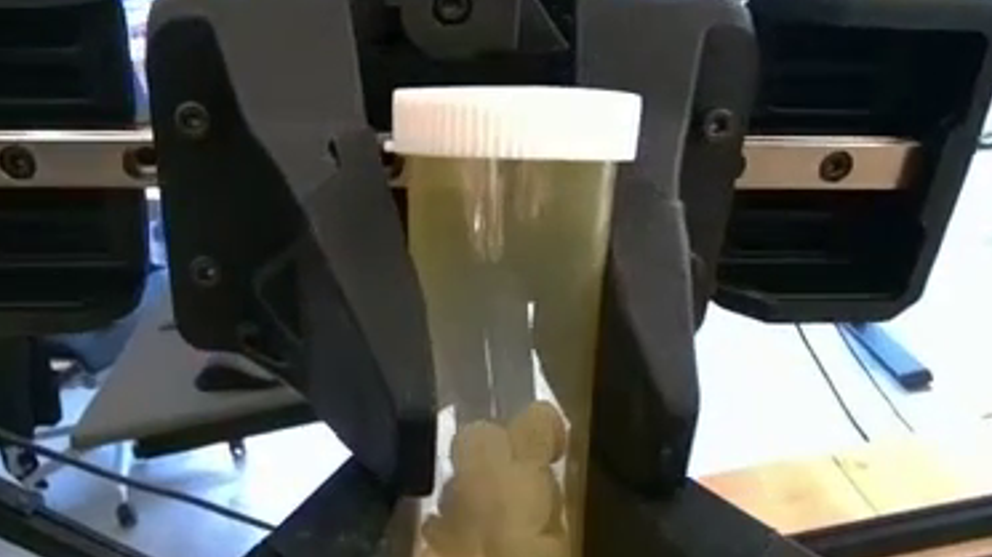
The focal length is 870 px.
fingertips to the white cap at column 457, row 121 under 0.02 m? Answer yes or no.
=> no
